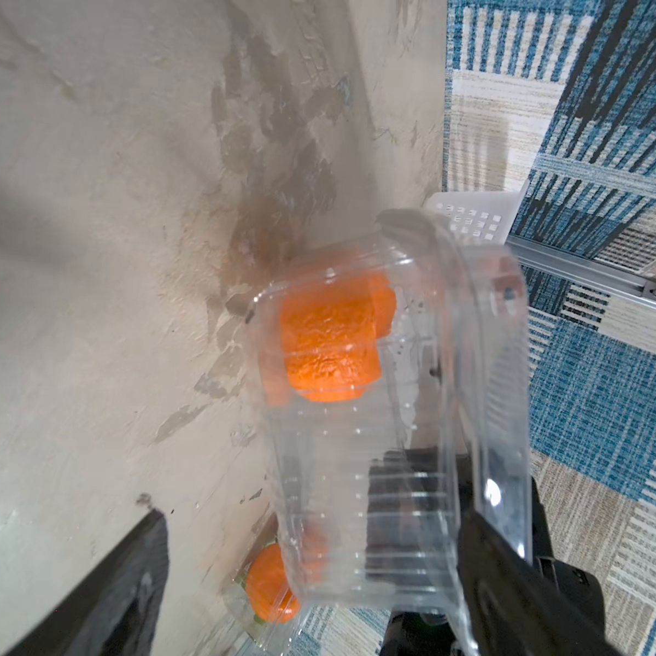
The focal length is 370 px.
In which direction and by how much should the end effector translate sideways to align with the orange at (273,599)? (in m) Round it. 0.04m left.
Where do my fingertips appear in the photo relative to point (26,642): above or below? Above.
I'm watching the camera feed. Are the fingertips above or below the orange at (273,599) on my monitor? Above.
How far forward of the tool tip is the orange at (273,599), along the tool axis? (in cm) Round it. Around 14cm.
